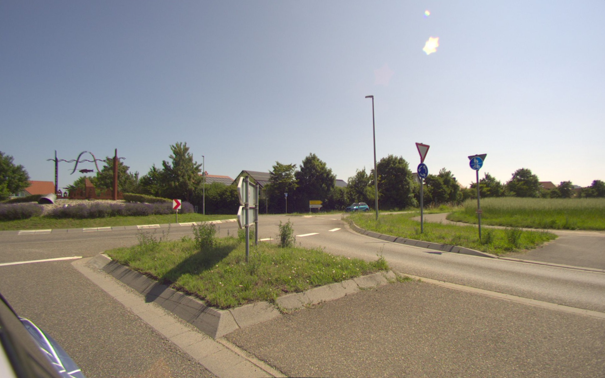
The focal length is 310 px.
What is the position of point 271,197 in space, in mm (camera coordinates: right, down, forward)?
(-4314, 1568, 50898)

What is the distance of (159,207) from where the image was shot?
1922cm

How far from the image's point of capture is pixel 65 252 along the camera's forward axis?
792 centimetres

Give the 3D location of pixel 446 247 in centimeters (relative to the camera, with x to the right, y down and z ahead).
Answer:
(451, 175, 956)

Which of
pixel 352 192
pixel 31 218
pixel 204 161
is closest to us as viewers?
pixel 31 218

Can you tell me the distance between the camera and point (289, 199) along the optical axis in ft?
157

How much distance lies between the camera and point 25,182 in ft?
149

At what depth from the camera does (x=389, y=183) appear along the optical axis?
5944 cm

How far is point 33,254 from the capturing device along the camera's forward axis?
25.3 ft

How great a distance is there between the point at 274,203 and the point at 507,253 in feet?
140

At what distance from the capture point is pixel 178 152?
46.6 m

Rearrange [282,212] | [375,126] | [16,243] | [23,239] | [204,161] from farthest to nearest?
[282,212] → [204,161] → [375,126] → [23,239] → [16,243]

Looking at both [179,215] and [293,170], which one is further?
[293,170]

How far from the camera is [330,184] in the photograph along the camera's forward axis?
51701 millimetres

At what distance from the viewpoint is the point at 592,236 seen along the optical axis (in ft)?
41.1

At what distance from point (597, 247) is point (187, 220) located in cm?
1899

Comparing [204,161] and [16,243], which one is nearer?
[16,243]

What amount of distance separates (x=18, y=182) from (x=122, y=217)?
39541 mm

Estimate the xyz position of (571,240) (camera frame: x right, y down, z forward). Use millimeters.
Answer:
(9883, 1834, 11361)

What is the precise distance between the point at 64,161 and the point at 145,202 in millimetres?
6732

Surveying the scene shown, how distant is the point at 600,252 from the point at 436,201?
62.1 metres

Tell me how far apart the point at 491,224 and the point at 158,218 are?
1970 centimetres

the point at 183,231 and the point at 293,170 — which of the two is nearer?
the point at 183,231
